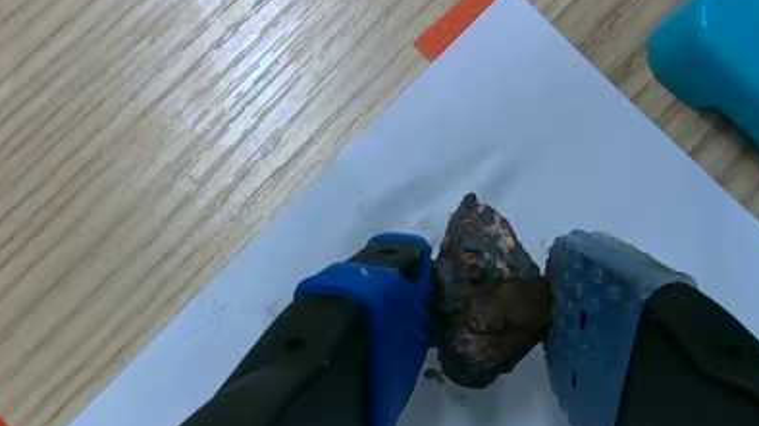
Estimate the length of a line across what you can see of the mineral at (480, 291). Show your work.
Actual size ~ 2.0 cm
Endpoints: (436, 290), (552, 295)
Size in the image = sqrt((552 - 436)**2 + (295 - 290)**2) = 116 px
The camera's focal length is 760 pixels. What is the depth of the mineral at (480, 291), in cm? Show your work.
Distance = focal length * actual size / size in the image = 760 * 2.0 / 116 = 13.1 cm
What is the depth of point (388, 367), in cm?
11.8
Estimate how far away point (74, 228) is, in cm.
13.0
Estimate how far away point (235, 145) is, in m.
0.134
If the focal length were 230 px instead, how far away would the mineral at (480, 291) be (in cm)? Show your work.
Distance = focal length * actual size / size in the image = 230 * 2.0 / 116 = 4.0 cm
